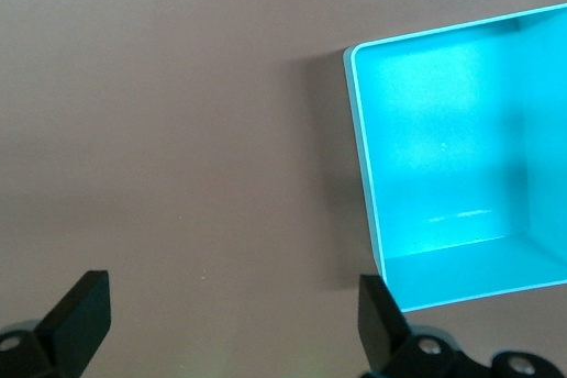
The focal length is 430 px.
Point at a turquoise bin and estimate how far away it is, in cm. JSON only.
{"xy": [469, 111], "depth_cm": 55.1}
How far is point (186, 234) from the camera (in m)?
0.585
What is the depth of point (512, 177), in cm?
57.3
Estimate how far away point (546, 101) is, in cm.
51.4
